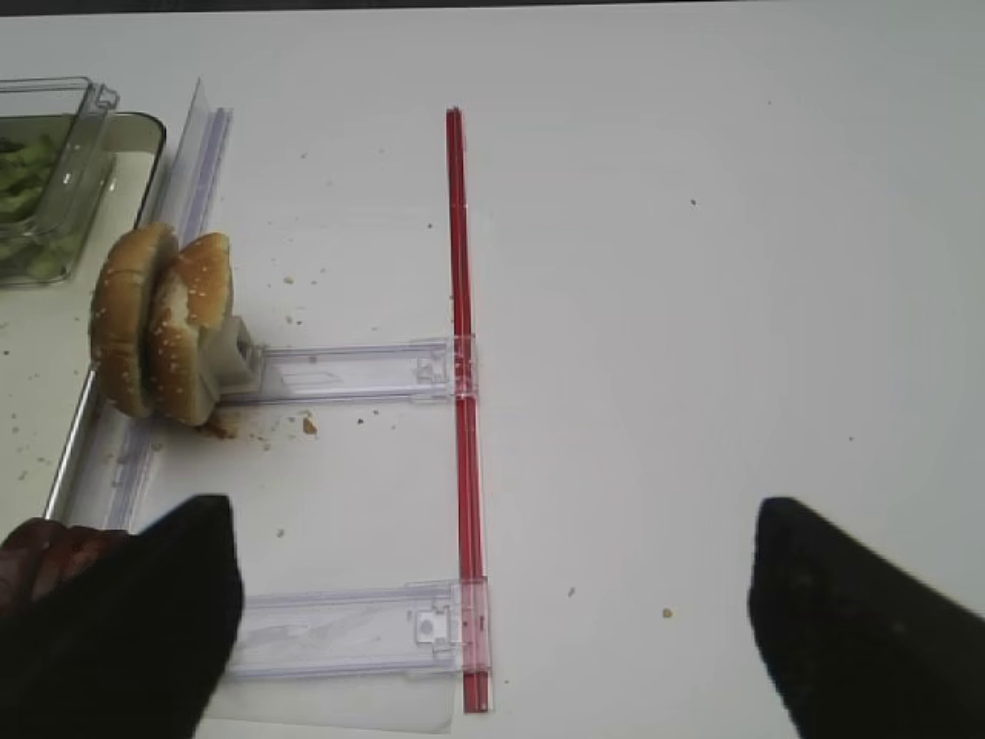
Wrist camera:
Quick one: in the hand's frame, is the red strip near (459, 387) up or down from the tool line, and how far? Go 0.093 metres down.
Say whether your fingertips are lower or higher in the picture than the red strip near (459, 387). The fingertips are lower in the picture.
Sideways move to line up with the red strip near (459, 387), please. Estimate: 0.018 metres to the left.
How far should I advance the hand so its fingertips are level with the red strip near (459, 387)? Around 0.264 metres to go.
